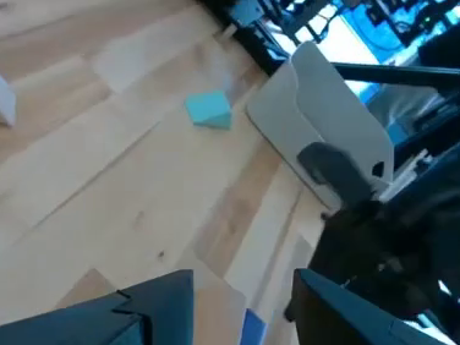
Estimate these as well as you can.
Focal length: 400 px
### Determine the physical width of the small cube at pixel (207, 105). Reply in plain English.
A gripper closing on the small cube at pixel (207, 105) needs an opening of about 4.5 cm.

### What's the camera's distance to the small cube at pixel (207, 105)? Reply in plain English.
From the lens, the small cube at pixel (207, 105) is about 41.6 cm away.

